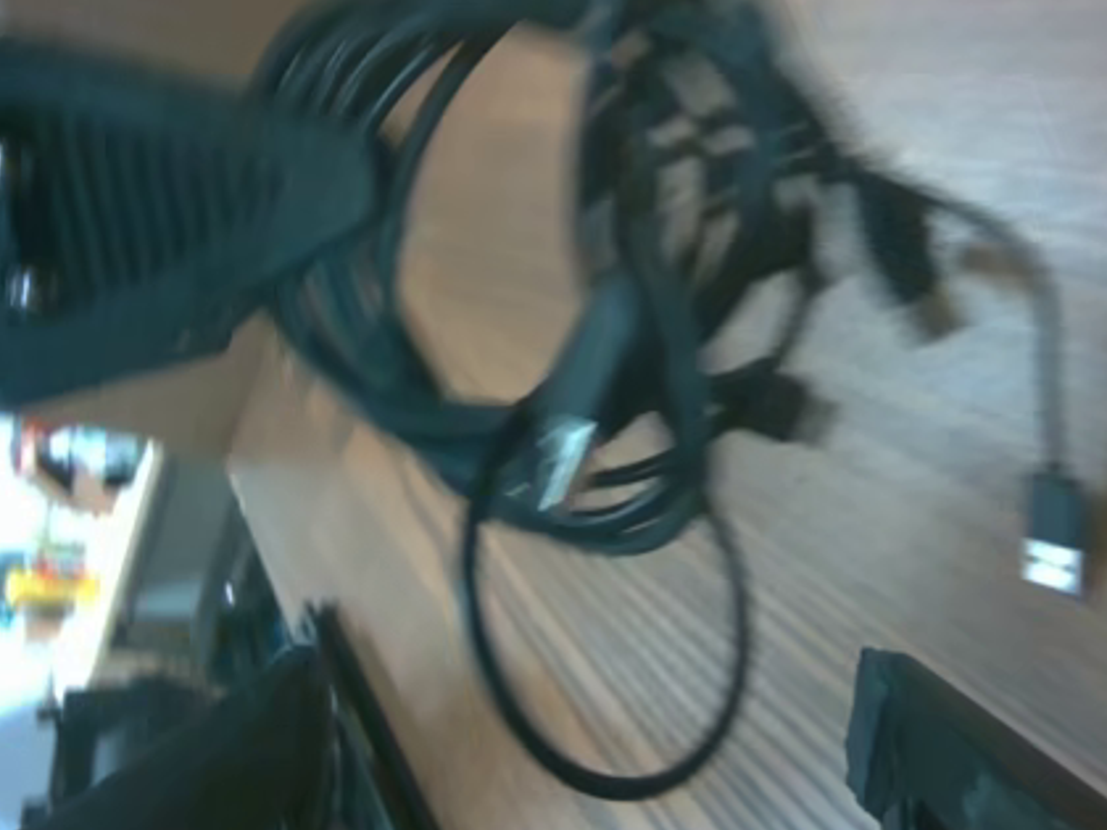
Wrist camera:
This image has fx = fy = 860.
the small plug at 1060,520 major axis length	30 millimetres
